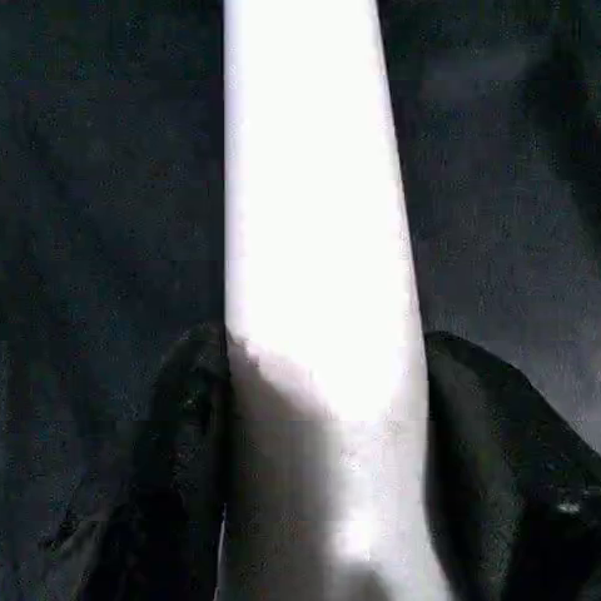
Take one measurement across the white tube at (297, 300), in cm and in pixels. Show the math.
True span ≈ 3.8 cm
Edges: (227, 300), (416, 300)
Apparent span = 416 - 227 = 189 px
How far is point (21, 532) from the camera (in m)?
0.141
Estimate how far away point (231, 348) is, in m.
0.098
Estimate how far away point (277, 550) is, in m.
0.080
